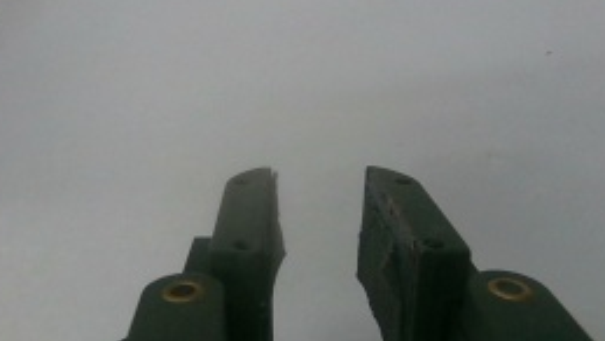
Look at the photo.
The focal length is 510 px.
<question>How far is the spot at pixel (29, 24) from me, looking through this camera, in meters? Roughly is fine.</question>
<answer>The spot at pixel (29, 24) sits about 0.30 m away.</answer>
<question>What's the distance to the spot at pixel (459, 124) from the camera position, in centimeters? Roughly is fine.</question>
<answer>Its depth is about 17 cm.</answer>
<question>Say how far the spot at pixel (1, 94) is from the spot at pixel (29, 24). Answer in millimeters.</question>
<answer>It comes to 54 mm.</answer>
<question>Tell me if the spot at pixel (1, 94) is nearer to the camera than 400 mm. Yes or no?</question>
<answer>Yes.</answer>
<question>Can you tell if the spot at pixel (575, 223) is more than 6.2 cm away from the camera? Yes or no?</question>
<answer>Yes.</answer>
